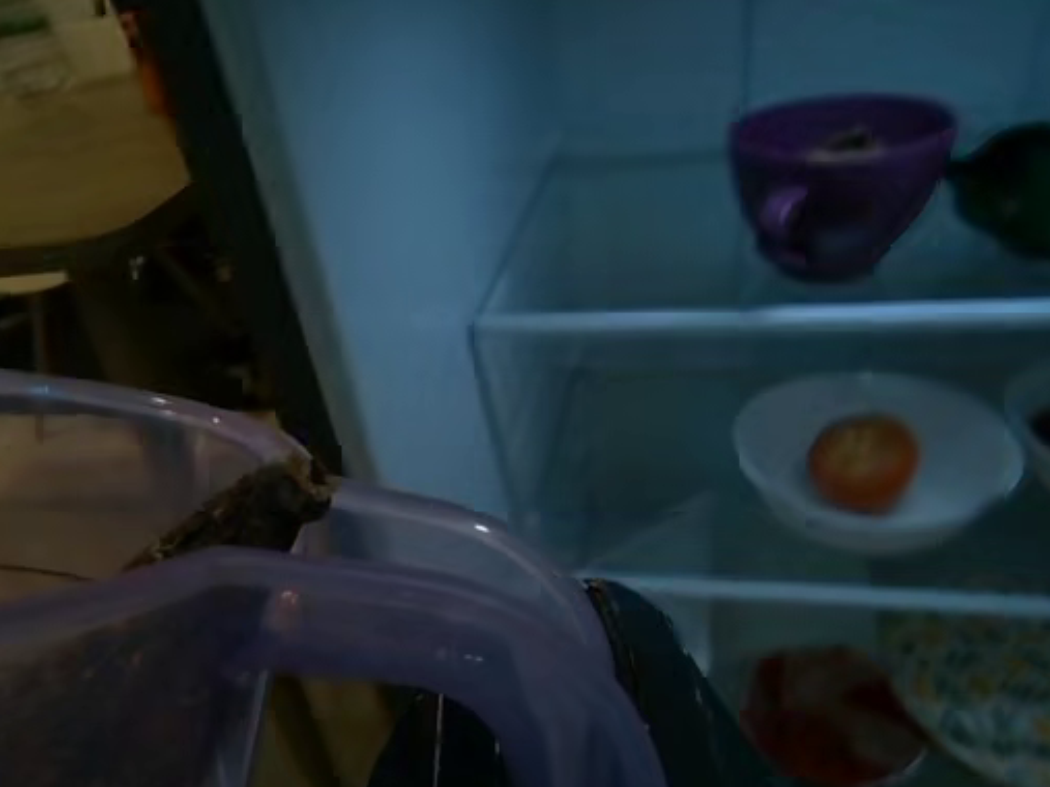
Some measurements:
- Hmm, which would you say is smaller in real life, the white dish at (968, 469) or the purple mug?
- The purple mug.
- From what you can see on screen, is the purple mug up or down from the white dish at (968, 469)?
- Up.
